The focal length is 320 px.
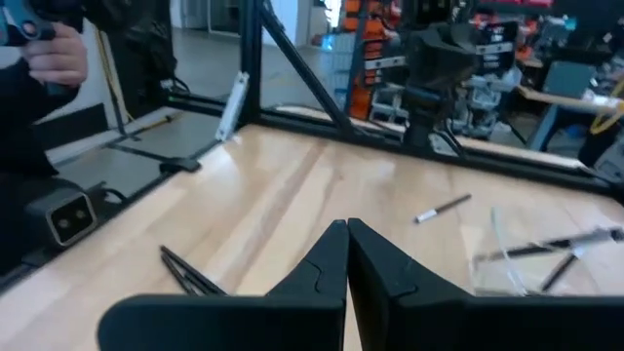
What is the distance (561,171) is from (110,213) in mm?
752

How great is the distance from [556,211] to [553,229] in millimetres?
66

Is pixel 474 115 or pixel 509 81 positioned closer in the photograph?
pixel 509 81

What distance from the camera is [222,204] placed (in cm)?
41.6

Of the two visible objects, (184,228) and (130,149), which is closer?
(184,228)

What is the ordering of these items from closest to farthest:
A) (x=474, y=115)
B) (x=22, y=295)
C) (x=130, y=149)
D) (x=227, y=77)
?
(x=22, y=295) < (x=474, y=115) < (x=130, y=149) < (x=227, y=77)

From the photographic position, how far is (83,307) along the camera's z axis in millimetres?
266

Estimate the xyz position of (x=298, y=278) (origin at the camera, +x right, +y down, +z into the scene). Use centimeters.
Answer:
(-0.3, 2.1, 6.4)

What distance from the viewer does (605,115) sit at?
1.689 metres

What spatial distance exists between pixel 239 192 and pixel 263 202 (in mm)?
41

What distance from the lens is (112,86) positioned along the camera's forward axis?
2.359 metres

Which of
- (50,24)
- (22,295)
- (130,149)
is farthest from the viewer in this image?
(130,149)

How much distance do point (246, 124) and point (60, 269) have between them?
0.433 meters

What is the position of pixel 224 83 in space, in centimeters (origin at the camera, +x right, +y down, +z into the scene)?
(-89.1, -93.4, 317.4)

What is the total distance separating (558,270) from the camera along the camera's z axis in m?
0.314

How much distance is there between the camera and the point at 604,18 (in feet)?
9.835

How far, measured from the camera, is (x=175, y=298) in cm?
3.5

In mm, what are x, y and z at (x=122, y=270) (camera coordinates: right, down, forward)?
(-186, 92, 305)

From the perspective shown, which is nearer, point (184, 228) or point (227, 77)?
point (184, 228)

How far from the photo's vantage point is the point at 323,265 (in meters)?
0.070

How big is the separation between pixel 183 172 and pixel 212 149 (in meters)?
0.087

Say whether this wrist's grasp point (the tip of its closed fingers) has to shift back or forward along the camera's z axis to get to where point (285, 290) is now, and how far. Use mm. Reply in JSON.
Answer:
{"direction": "back", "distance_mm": 50}

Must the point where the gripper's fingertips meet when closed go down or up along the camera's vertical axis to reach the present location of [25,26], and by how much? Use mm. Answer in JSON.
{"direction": "up", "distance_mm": 174}

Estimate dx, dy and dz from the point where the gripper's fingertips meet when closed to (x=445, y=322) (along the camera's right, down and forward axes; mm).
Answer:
(6, 0, -69)

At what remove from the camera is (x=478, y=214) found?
0.463m

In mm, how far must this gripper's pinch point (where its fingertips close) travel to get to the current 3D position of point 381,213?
344

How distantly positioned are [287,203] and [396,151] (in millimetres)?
288
